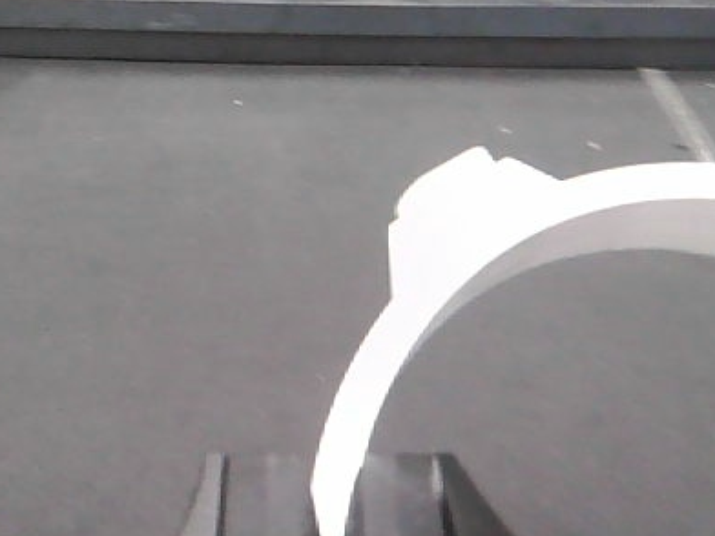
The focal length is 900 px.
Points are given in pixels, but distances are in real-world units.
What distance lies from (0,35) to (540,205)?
1.07m

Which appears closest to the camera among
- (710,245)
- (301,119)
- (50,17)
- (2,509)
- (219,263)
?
(710,245)

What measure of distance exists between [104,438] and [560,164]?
0.53m

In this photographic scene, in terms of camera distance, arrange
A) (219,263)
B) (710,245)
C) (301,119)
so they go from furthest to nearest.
1. (301,119)
2. (219,263)
3. (710,245)

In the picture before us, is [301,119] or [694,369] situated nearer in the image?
[694,369]

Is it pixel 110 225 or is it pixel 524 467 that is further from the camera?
pixel 110 225

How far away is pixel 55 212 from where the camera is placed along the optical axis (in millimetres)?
772

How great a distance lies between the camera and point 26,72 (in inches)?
40.61

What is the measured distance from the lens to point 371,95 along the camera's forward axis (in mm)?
1012

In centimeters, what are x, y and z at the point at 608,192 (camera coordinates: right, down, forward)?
(4.3, -1.3, 15.7)

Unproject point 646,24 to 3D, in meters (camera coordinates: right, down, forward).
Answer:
(0.333, -0.282, 1.061)

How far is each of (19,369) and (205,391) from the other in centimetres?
12.7

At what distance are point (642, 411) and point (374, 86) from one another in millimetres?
572

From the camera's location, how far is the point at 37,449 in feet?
1.74

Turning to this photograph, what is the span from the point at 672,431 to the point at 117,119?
62.1 cm

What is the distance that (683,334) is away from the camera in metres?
0.65

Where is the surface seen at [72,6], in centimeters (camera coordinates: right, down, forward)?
(-34.0, -31.2, 107.2)

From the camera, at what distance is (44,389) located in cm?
58.1

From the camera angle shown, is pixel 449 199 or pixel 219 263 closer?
pixel 449 199

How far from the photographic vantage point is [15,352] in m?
0.61

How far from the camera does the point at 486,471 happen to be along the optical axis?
0.52 metres

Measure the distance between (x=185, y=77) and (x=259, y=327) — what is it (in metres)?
0.47

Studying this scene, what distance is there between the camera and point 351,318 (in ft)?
2.17
